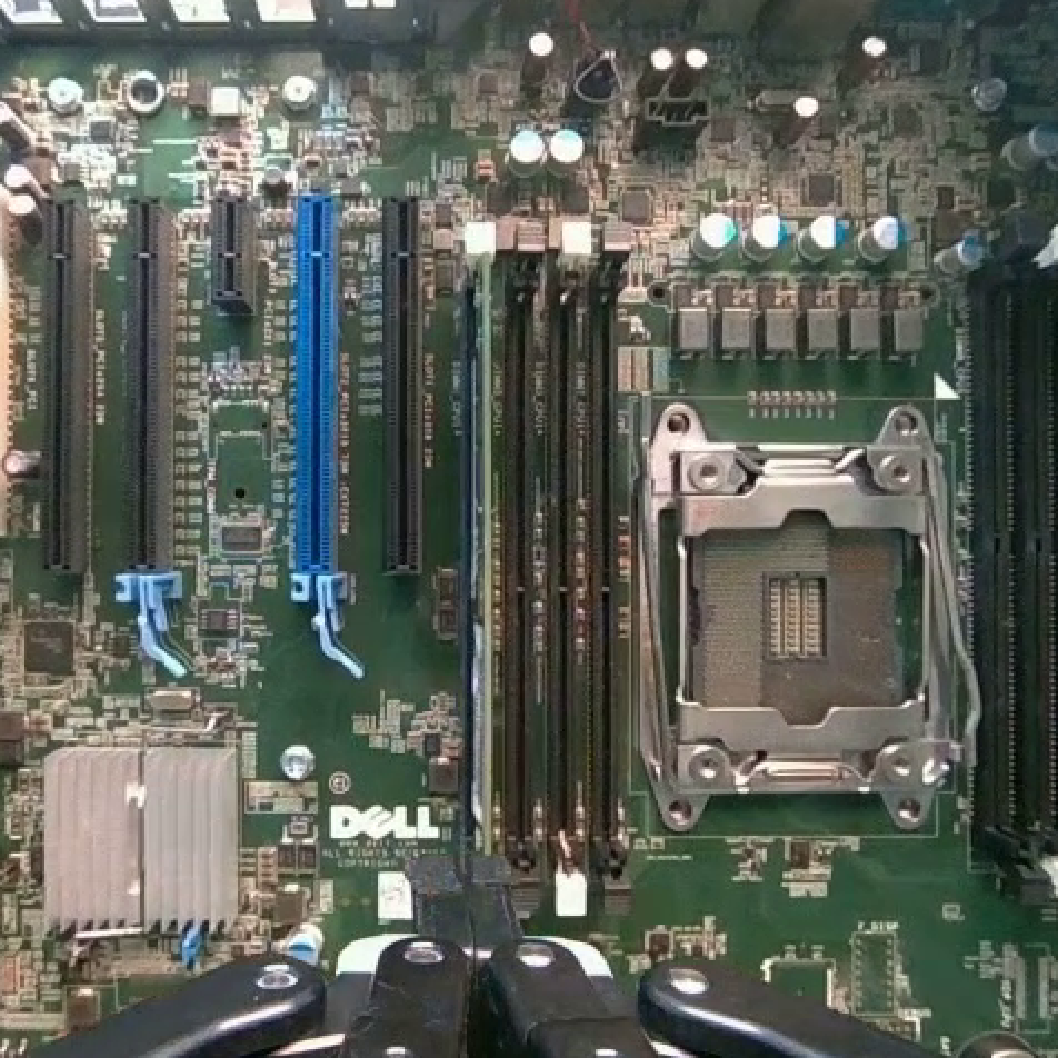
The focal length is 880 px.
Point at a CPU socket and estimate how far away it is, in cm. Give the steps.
Pixel: (801, 627)
Edge pixels: (799, 446), (802, 793)
Apparent size = sqrt((802 - 799)^2 + (793 - 446)^2) = 347 px
Real size ≈ 8.3 cm
Depth = focal length * real size / apparent size = 880 * 8.3 / 347 = 21.0 cm
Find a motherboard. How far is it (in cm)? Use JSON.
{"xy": [543, 443], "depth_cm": 21.3}
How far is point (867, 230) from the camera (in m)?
0.210
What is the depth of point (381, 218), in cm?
21.6
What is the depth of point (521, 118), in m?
0.216
